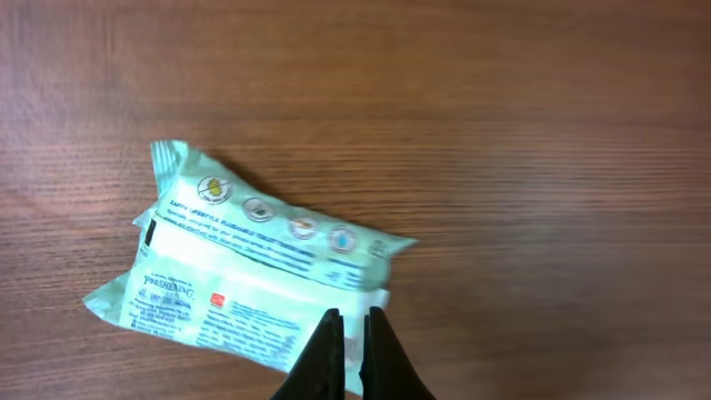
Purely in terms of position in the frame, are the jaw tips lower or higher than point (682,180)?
In the frame, the jaw tips appear lower than point (682,180).
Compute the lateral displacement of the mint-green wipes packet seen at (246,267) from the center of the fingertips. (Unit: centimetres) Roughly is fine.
Should be 5 centimetres to the left.
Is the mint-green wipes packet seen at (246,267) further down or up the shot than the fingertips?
The mint-green wipes packet seen at (246,267) is further up in the shot.
